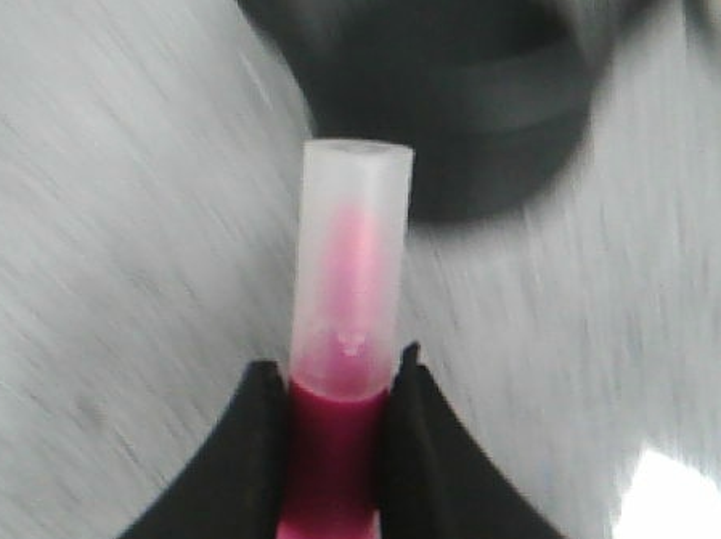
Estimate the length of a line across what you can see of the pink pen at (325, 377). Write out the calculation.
Actual span ~ 1.3 cm
Edge pixels: (289, 375), (388, 382)
Span in pixels = sqrt((388 - 289)**2 + (382 - 375)**2) = 99 px
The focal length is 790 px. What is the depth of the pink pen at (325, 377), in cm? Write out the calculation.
Depth = focal length * actual span / span in pixels = 790 * 1.3 / 99 = 10.4 cm
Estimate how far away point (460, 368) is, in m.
0.209
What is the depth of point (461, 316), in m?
0.212
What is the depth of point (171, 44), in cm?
24.7
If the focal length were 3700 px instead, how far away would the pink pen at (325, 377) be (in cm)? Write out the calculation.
Depth = focal length * actual span / span in pixels = 3700 * 1.3 / 99 = 48.6 cm
